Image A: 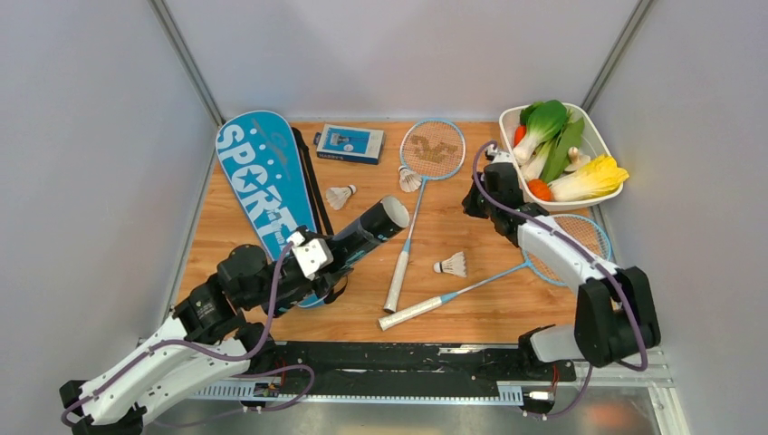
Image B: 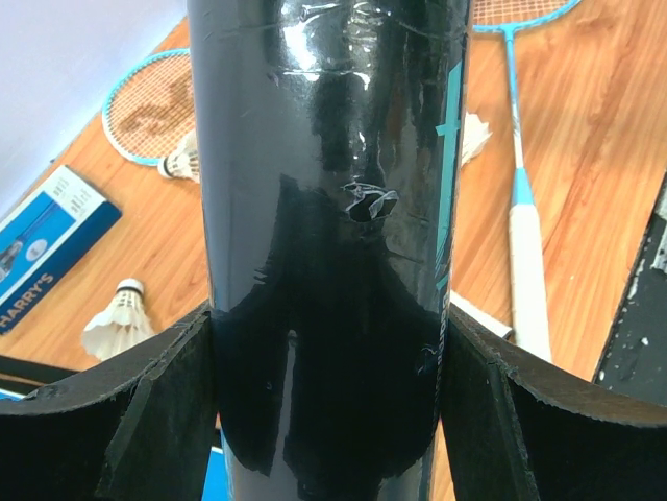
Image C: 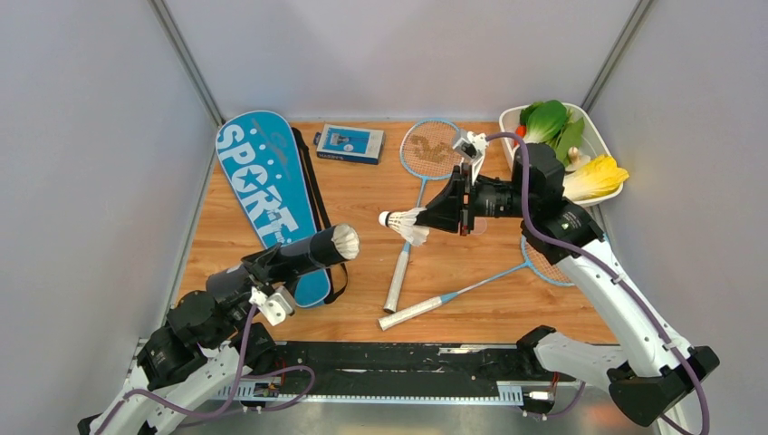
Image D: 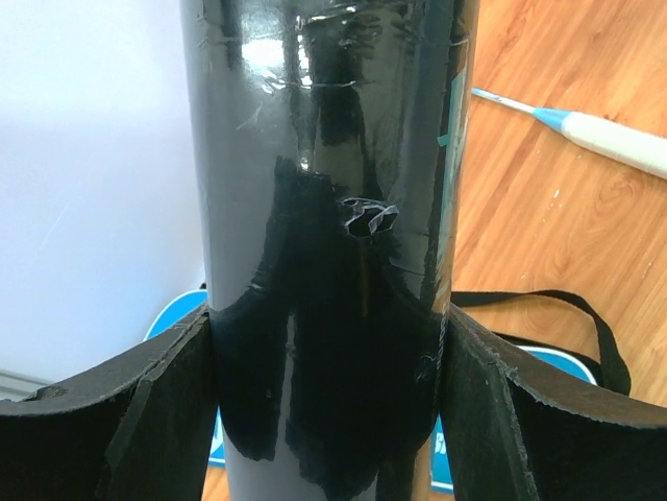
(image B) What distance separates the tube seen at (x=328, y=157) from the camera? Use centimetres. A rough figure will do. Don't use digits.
nine centimetres

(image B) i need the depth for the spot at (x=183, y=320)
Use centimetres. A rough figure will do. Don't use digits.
twelve centimetres

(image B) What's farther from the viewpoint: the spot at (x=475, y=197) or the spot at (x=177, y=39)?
the spot at (x=177, y=39)

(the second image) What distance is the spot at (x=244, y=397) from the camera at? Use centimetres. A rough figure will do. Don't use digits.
eleven centimetres

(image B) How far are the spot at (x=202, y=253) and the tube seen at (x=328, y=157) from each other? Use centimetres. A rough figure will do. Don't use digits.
forty-three centimetres

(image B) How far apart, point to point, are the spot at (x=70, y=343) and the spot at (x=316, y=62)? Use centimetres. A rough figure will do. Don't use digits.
fifty-one centimetres

